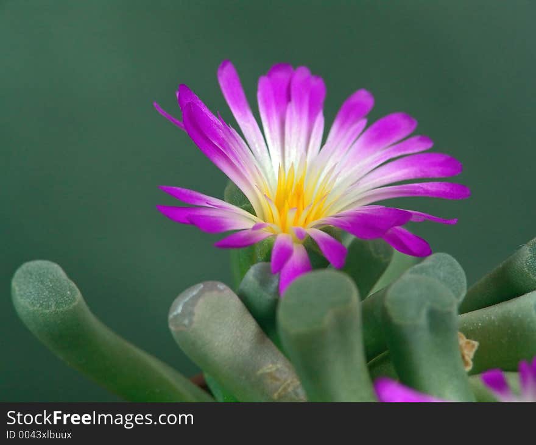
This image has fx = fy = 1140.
[request] Quick check: how far is the purple petal at pixel (x=416, y=192) from the dried brown fragment on leaf at pixel (x=467, y=350), in cm?
[reply] Somewhere around 1.3 cm.
[request] Check whether the distance from the camera to the purple petal at pixel (x=416, y=192) exceeds 10 cm. Write 1 for yes and 0 for no.
[reply] 0
[request] What is the distance between the camera and the flower at pixel (x=308, y=170), in cm?
[reply] Looks like 8.8 cm.
